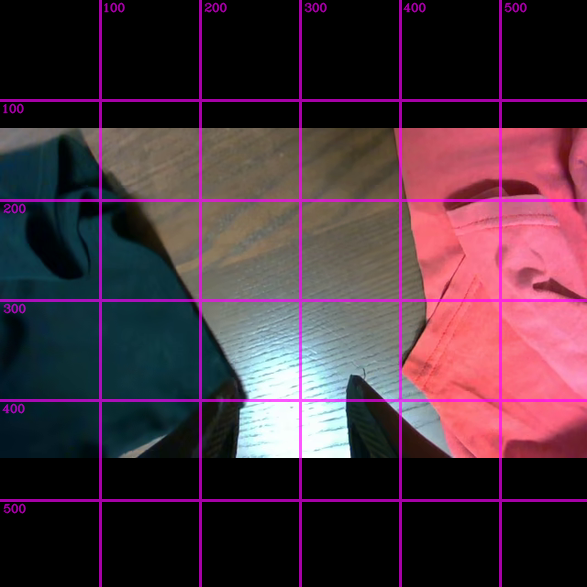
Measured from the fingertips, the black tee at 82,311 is 24.5 centimeters away.
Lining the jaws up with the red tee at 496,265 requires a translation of 12.4 centimeters right and 1.1 centimeters up.
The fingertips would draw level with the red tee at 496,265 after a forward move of 9.8 centimeters.
